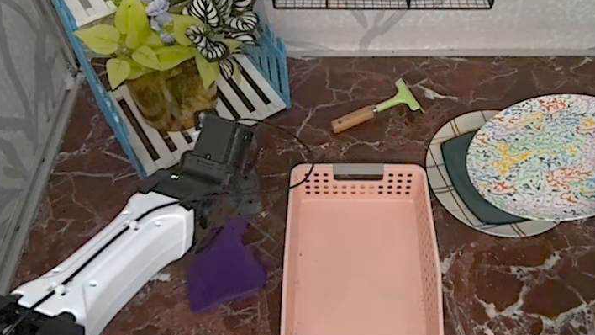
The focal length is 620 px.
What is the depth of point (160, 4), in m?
0.906
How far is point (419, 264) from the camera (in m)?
0.941
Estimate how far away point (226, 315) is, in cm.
89.4
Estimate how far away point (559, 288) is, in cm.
92.6
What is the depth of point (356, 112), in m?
1.118
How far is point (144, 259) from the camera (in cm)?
55.2
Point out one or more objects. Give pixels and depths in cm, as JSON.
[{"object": "potted plant glass vase", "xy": [168, 50], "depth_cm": 93.2}]
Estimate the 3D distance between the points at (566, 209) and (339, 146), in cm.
41.7
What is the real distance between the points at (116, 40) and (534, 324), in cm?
72.8
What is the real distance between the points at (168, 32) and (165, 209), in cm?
41.9
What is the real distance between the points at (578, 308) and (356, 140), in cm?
43.9
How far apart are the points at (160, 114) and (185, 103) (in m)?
0.050
